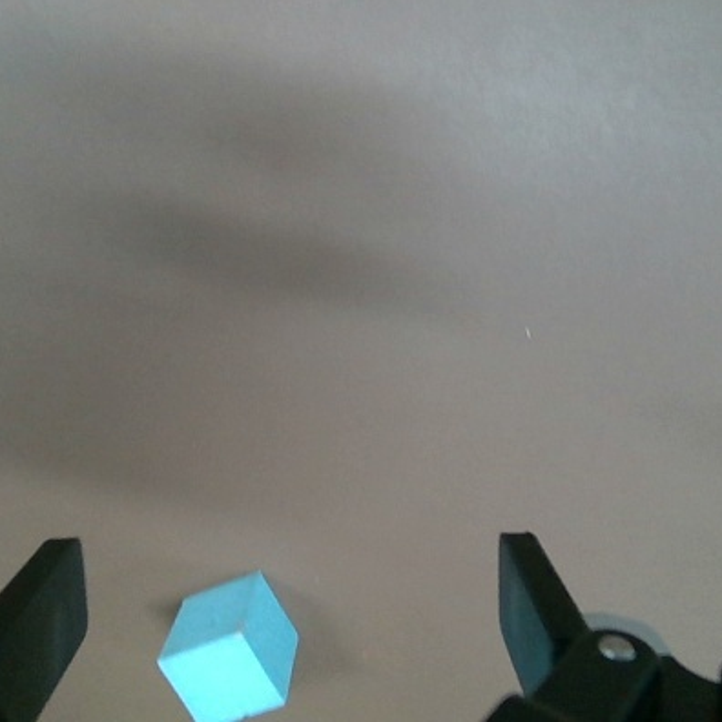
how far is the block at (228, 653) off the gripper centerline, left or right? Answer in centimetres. left 5.6
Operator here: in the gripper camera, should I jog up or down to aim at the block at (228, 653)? down
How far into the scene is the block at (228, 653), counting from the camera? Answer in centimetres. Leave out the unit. 43.7
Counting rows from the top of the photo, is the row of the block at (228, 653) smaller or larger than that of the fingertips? larger
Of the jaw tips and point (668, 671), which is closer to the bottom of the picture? point (668, 671)
